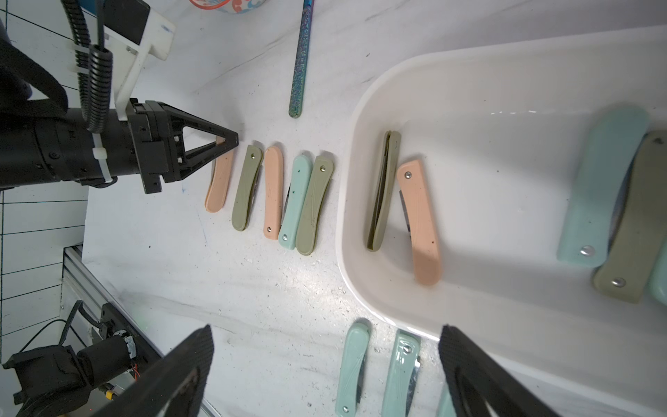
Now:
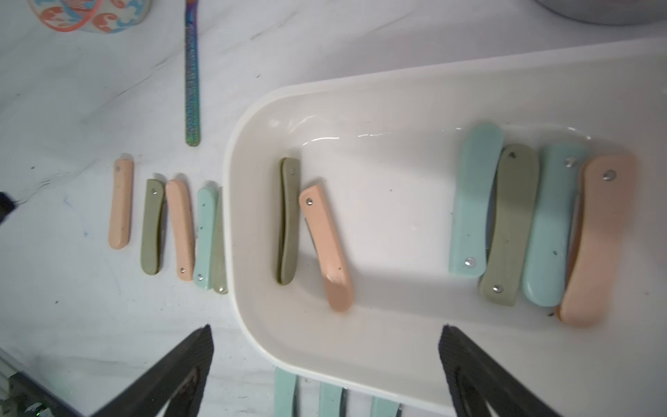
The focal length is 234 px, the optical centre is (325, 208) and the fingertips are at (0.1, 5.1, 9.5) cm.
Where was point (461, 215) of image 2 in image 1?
[582, 201]
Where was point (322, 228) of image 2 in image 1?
[418, 202]
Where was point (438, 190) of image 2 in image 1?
[553, 175]
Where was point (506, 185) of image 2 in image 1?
[645, 172]
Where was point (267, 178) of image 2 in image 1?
[373, 148]
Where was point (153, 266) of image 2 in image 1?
[242, 223]
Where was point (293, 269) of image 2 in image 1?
[381, 239]
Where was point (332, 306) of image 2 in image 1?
[417, 279]
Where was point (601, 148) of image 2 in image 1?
out of view
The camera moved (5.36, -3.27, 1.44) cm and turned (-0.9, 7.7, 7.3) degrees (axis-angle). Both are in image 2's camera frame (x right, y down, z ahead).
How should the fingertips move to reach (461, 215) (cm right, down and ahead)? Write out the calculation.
Same point in image 1: (582, 201)
Lens distortion: small
Corrected for the turn = (582, 201) rotated by (0.9, -7.7, -7.3) degrees = (519, 172)
Parallax in x = 519 - 461 = 58 px
Pixels from centre = 519 - 325 = 194 px
Depth = (focal length * move right - pixels from centre * move ahead) / parallax = (234 * 5.36 - 194 * 1.44) / 58 = (1254.24 - 279.36) / 58 = 974.88 / 58 = 16.8 cm
Right of the camera = (x - centre x) * depth / focal length = (461 - 325) * 16.8 / 234 = 9.8 cm
Down from the camera = (y - centre y) * depth / focal length = (215 - 208) * 16.8 / 234 = 0.5 cm
Offset = (right, down, depth) - fingertips = (9.8, 0.5, 16.8) - (0.1, 5.1, 9.5) = (9.7, -4.6, 7.3) cm
Would the fingertips close on that exact spot? no
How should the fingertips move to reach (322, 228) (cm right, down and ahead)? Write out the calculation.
Same point in image 1: (418, 202)
Lens distortion: small
Corrected for the turn = (418, 202) rotated by (0.9, -7.7, -7.3) degrees = (382, 189)
Parallax in x = 382 - 322 = 60 px
Pixels from centre = 382 - 325 = 57 px
Depth = (focal length * move right - pixels from centre * move ahead) / parallax = (234 * 5.36 - 57 * 1.44) / 60 = (1254.24 - 82.08) / 60 = 1172.16 / 60 = 19.5 cm
Right of the camera: about -0.2 cm
Down from the camera: about 1.5 cm
Offset = (right, down, depth) - fingertips = (-0.2, 1.5, 19.5) - (0.1, 5.1, 9.5) = (-0.3, -3.6, 10.0) cm
Would the fingertips close on that exact spot? no
